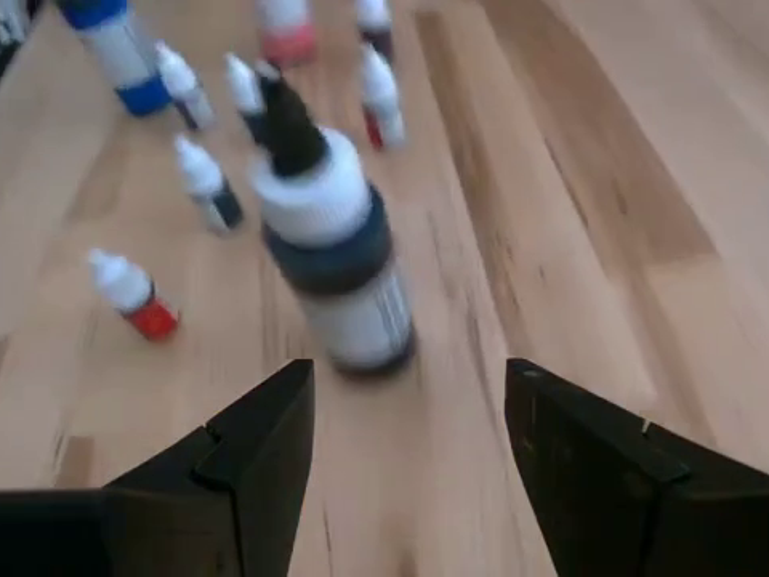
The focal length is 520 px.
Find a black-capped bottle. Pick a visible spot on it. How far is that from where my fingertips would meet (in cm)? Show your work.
Where the fingertips would meet: pixel (416, 378), depth: about 10.9 cm
Black-capped bottle: pixel (326, 255), depth: about 13.1 cm
Forward = object depth - fingertip depth = 13.1 - 10.9 = 2.2 cm
Right of the fingertips: about -2.1 cm
Down from the fingertips: about -2.7 cm
Straight-line distance = sqrt(forward^2 + right^2 + down^2) = sqrt(2.2^2 + (-2.1)^2 + (-2.7)^2) = 4.1 cm
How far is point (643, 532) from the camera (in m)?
0.06
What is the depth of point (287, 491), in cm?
8.2
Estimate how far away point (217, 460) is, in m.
0.06
